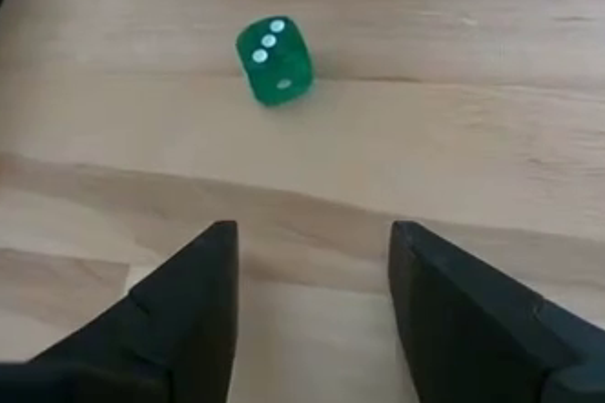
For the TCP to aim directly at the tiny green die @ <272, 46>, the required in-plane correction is 1 cm to the left and 3 cm up.
